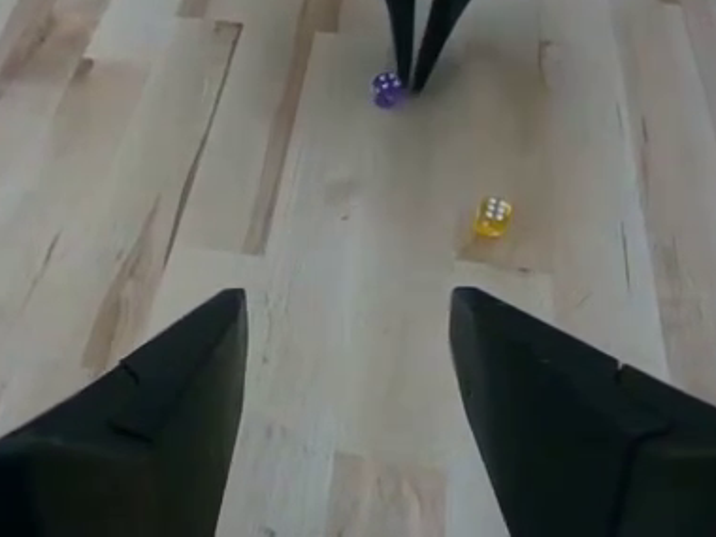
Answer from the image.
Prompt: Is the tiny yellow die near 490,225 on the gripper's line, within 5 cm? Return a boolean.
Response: False

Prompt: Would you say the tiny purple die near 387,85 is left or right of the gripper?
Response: right

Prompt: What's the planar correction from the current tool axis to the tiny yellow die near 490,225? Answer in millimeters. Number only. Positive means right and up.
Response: (79, -51)

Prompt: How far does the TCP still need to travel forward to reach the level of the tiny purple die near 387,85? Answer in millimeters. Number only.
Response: 238

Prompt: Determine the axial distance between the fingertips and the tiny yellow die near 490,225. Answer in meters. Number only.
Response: 0.168

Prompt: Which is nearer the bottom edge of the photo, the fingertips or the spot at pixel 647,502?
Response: The spot at pixel 647,502

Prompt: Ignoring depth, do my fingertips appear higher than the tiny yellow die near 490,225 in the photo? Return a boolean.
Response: False

